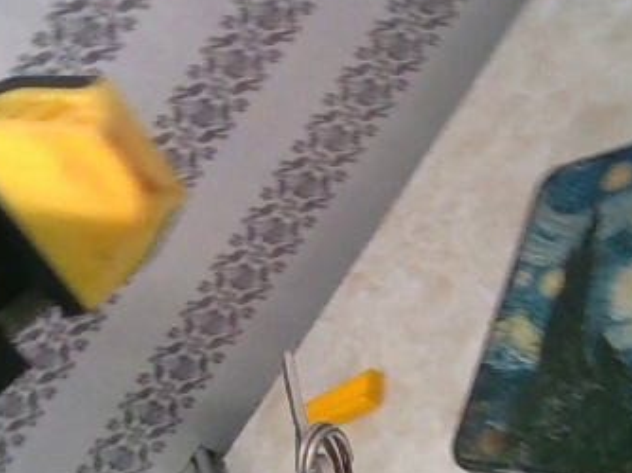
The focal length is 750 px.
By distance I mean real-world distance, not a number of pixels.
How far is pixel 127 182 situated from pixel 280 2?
0.650m

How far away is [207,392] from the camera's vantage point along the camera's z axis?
2.660ft

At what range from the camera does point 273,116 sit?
776 millimetres

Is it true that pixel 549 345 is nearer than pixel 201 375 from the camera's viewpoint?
Yes

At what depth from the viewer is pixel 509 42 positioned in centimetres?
75.1

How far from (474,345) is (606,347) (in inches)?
8.51

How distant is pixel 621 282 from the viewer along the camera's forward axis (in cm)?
33.5

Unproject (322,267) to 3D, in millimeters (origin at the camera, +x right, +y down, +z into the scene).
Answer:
(7, 35, 824)

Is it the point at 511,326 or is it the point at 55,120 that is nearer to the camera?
the point at 55,120

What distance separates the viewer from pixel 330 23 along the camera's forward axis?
2.545 ft

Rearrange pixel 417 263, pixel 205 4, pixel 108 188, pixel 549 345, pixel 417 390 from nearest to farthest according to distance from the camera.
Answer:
1. pixel 108 188
2. pixel 549 345
3. pixel 417 390
4. pixel 417 263
5. pixel 205 4

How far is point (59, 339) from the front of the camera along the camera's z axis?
2.457 feet

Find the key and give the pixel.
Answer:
(313, 441)

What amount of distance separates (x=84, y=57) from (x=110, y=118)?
60.2 centimetres

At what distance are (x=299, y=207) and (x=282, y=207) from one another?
1.9 centimetres

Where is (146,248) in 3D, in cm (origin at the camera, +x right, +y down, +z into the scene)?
(-3.9, 0.3, 17.0)

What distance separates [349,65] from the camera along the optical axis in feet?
2.595

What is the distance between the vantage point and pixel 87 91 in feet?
0.540
